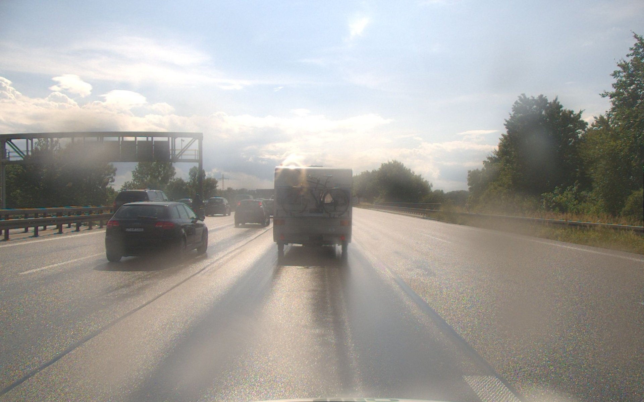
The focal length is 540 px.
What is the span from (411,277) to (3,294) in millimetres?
7135

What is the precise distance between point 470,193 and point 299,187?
167ft

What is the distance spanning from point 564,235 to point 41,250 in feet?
64.5

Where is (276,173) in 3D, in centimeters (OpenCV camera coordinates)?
(-136, -62, 1460)

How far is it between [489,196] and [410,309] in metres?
42.1

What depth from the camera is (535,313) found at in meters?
7.40

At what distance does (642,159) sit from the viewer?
25.8m

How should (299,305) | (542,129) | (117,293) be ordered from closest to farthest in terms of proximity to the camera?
(299,305) → (117,293) → (542,129)

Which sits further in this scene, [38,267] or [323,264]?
[323,264]

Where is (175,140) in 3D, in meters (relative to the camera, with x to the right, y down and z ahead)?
(-15.86, -5.67, 56.55)

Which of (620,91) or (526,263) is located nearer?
(526,263)

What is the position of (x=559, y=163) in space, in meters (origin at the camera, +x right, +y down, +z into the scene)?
(15.64, -2.22, 36.53)

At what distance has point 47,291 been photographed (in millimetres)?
8741

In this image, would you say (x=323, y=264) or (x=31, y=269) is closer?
(x=31, y=269)

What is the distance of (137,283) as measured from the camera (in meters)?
9.85

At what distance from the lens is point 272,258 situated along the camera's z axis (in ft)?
46.6

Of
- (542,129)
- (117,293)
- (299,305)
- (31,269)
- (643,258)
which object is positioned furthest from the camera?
(542,129)

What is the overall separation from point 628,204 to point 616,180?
2548mm

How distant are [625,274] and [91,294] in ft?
34.3

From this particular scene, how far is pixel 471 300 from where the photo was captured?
832cm

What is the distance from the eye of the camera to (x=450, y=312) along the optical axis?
7420 millimetres

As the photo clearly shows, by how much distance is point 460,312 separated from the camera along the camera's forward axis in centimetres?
734

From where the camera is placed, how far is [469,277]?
36.0 feet
